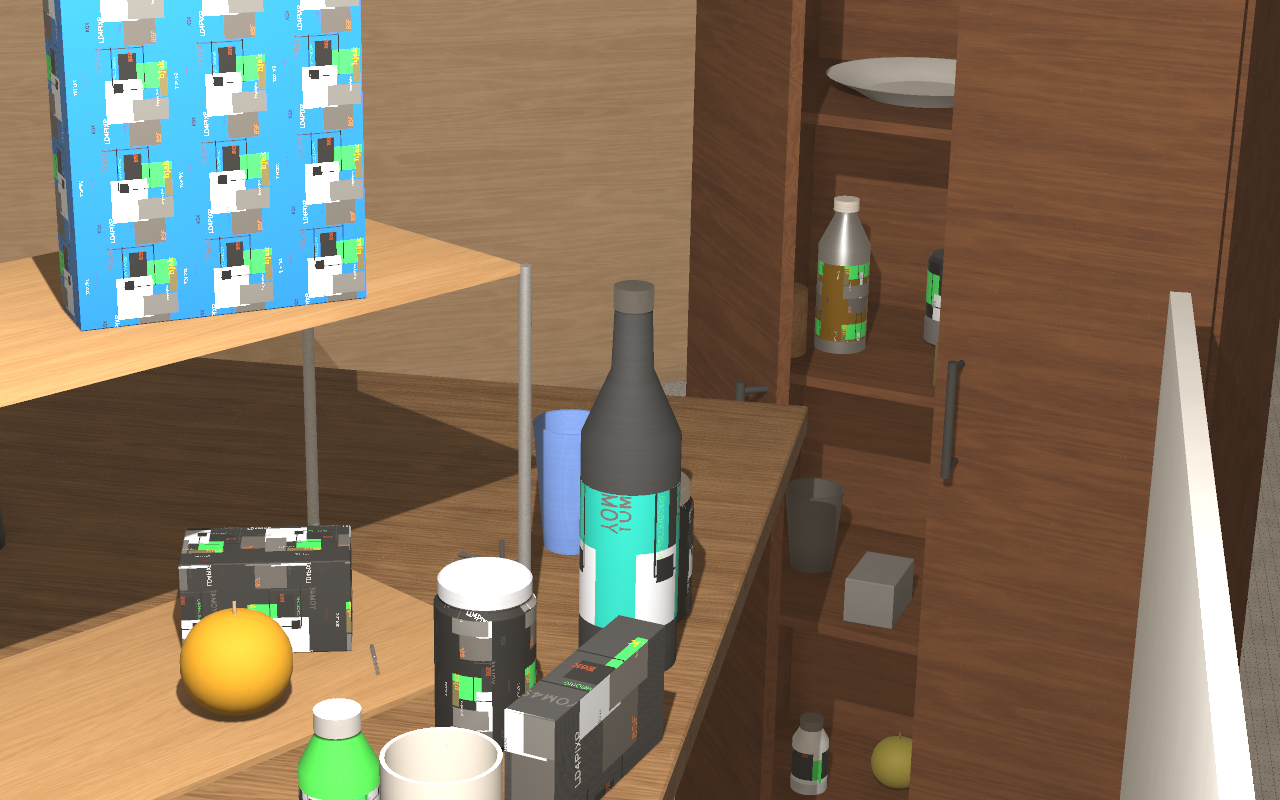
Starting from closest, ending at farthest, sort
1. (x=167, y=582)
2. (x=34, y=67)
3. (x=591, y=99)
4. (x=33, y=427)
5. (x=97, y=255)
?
(x=97, y=255)
(x=167, y=582)
(x=33, y=427)
(x=34, y=67)
(x=591, y=99)

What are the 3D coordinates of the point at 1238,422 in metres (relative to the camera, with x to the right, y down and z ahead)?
(0.672, 0.025, 2.580)

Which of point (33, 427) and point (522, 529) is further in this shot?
point (33, 427)

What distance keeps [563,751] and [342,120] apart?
448mm

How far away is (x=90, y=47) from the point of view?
1.462m

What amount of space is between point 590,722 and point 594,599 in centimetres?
21.3

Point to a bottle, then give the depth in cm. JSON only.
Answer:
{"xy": [338, 756], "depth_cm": 141.6}

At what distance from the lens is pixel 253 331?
1524mm

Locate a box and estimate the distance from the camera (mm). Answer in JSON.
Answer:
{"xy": [273, 580], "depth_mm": 1749}

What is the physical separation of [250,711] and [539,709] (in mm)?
262

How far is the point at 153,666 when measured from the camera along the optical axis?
174.4cm

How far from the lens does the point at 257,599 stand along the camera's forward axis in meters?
1.753

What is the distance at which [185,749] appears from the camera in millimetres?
1620

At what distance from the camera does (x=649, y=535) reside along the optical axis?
67.57 inches

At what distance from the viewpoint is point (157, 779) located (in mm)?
1578

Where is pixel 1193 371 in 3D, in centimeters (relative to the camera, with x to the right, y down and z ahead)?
(48.7, -2.5, 202.2)

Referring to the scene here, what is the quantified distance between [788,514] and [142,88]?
1.519m

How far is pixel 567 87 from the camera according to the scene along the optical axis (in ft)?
14.144
